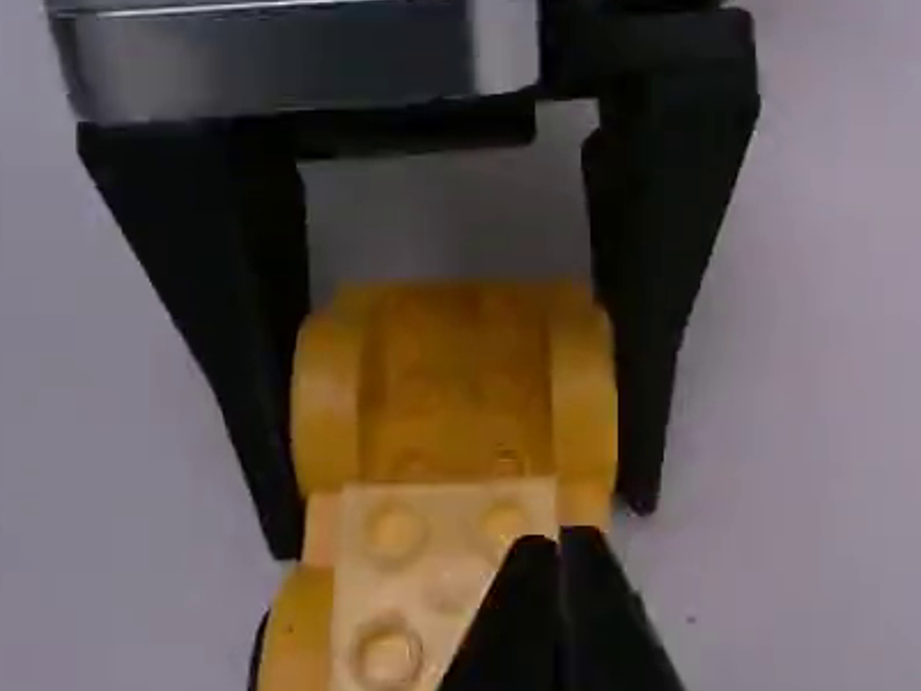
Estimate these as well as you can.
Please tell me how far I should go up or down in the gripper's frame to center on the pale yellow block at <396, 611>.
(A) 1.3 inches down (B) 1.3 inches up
(A)

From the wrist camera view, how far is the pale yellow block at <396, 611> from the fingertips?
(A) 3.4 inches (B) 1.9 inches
(B)

